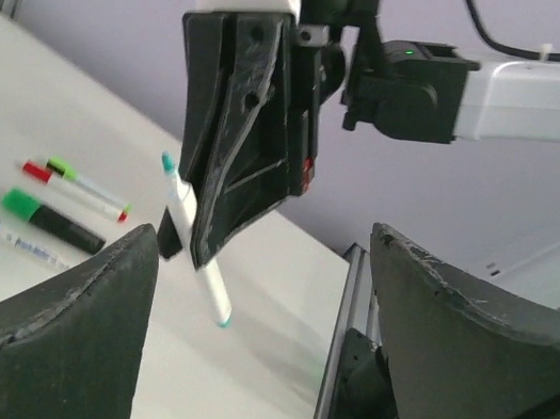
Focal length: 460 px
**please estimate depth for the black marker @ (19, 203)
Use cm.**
44.7 centimetres

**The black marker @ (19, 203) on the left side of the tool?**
yes

